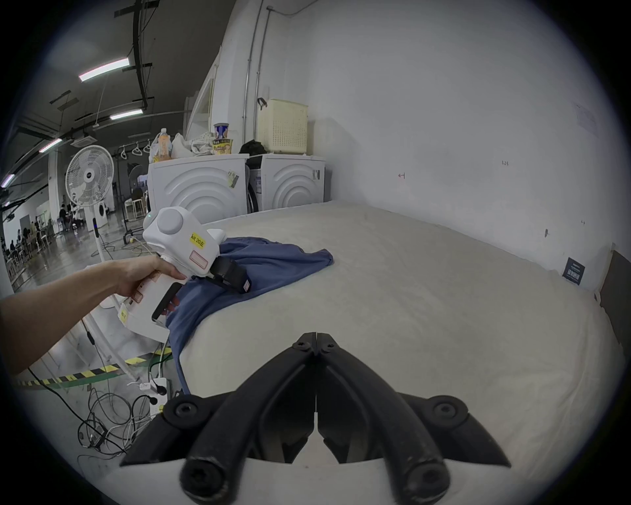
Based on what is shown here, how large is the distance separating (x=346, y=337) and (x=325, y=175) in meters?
1.560

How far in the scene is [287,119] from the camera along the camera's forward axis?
1242 millimetres

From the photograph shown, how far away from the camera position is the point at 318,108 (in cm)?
139.3

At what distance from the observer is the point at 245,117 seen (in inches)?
60.86

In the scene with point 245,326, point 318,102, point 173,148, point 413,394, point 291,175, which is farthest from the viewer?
point 318,102

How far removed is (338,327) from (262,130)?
5.180 ft

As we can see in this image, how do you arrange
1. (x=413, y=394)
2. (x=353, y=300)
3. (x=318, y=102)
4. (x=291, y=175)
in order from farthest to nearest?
1. (x=318, y=102)
2. (x=291, y=175)
3. (x=353, y=300)
4. (x=413, y=394)

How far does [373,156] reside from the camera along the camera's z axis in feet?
3.890

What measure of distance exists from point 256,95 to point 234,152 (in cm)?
71.6

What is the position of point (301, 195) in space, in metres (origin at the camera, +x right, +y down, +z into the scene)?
(-0.099, -0.420, 1.322)

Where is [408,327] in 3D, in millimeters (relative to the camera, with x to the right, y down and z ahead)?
(154, 124, 270)

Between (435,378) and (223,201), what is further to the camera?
(223,201)

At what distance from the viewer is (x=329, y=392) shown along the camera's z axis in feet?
0.242

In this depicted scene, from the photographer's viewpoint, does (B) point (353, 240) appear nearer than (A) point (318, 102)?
Yes

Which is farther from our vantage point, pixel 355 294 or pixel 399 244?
pixel 399 244

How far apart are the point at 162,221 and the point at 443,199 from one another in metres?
1.232

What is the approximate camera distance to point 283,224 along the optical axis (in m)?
0.759

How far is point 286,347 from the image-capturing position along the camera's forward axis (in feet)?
0.796

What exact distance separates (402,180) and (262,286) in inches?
44.32

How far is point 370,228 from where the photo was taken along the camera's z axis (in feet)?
2.419

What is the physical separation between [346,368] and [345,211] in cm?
97.1

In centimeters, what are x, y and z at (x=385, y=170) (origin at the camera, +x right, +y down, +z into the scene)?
(48.5, -56.3, 114.8)

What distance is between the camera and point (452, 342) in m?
0.227
